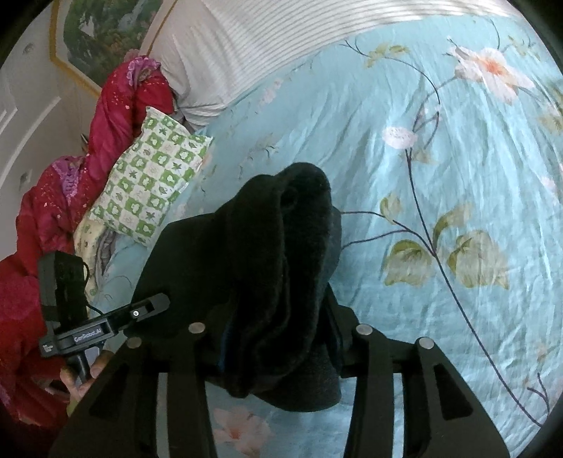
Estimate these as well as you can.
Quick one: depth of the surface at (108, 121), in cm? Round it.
37 cm

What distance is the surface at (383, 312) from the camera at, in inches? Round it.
4 in

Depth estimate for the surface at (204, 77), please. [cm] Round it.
40 cm

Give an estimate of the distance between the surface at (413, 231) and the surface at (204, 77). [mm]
537 mm

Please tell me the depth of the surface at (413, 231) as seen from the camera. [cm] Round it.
11 cm

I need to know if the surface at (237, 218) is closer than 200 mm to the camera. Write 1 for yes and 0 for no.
1

